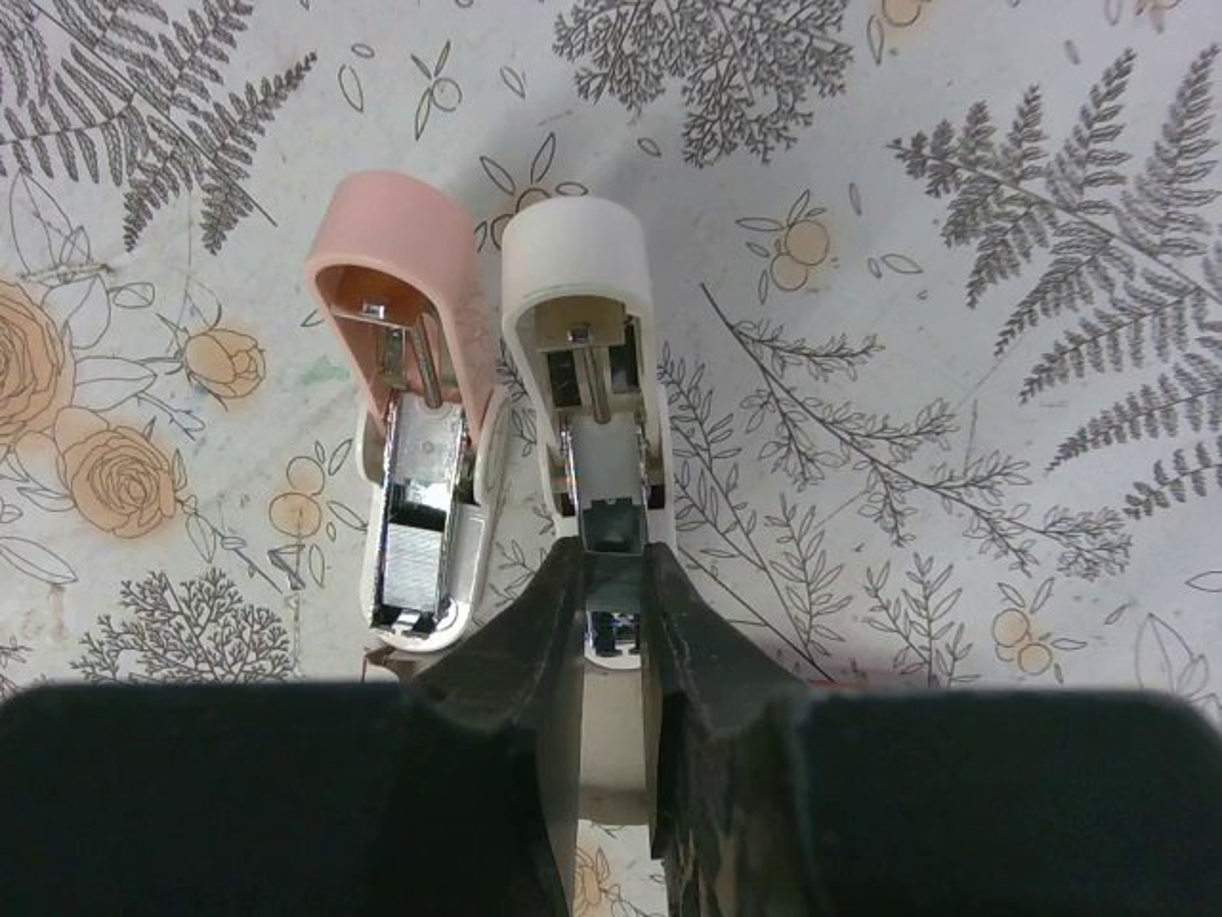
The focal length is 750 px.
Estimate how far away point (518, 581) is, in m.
0.18
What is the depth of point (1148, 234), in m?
0.17
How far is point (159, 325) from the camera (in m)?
0.17
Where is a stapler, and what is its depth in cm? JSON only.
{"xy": [392, 272], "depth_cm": 10.1}
